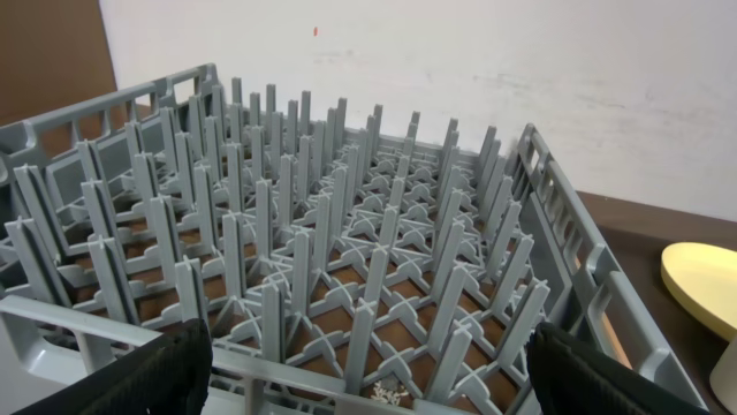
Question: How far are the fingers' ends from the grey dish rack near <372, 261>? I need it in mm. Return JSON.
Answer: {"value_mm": 170}

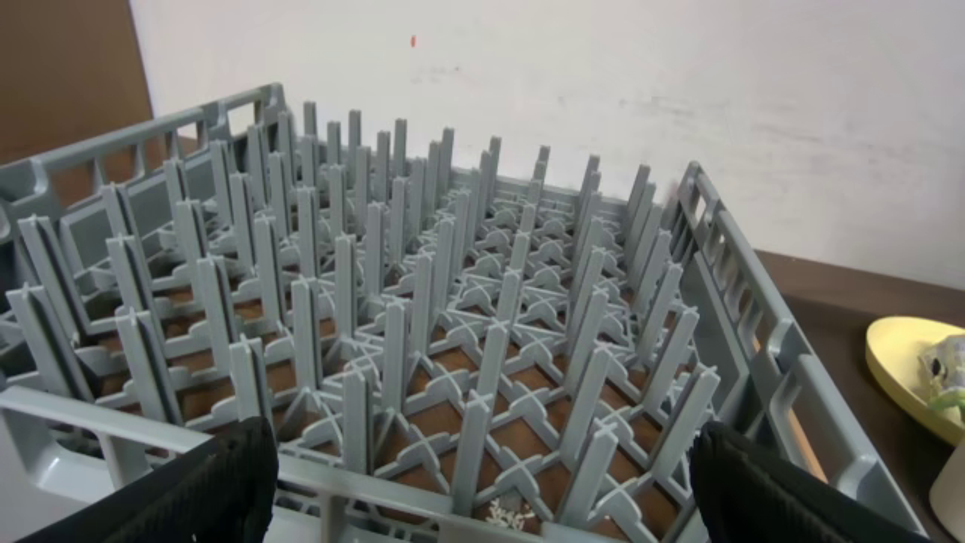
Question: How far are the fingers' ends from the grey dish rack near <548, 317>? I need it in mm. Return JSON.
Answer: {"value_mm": 299}

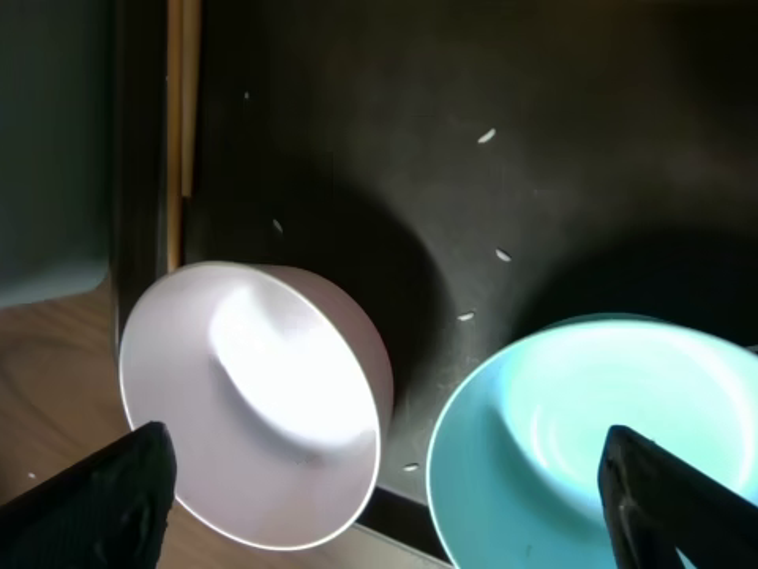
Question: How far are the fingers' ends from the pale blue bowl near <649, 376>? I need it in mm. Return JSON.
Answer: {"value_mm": 129}

